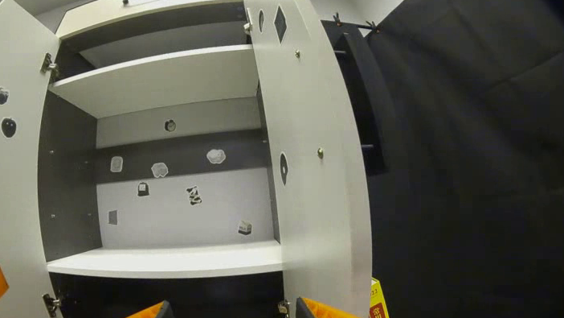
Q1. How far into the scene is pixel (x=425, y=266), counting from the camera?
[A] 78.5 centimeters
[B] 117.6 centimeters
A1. [A] 78.5 centimeters

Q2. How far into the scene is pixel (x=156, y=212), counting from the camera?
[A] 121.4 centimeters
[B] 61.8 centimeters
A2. [B] 61.8 centimeters

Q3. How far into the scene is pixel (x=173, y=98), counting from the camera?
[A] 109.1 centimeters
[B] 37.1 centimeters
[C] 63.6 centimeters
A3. [C] 63.6 centimeters

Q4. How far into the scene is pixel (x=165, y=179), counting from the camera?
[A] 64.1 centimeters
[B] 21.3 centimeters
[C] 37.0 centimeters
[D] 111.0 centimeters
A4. [A] 64.1 centimeters

